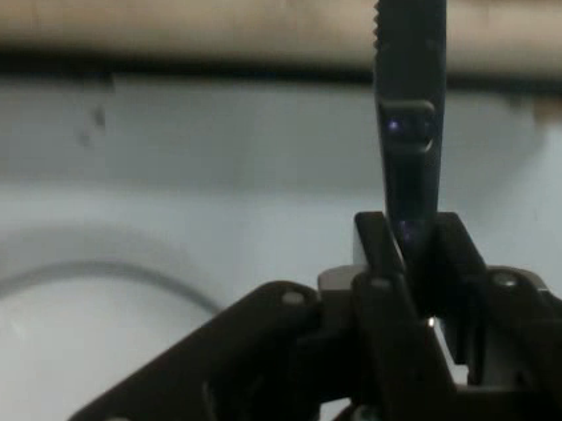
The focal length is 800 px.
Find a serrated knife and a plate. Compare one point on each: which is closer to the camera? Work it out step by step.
Serrated knife: at (413, 35), depth ≈ 16.6 cm
Plate: at (21, 341), depth ≈ 34.5 cm
Depths: 16.6 < 34.5
Closer to the camera: serrated knife
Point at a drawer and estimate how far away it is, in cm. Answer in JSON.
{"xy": [251, 21], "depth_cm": 27.2}
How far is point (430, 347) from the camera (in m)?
0.111
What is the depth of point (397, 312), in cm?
12.3
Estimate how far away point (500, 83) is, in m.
0.329
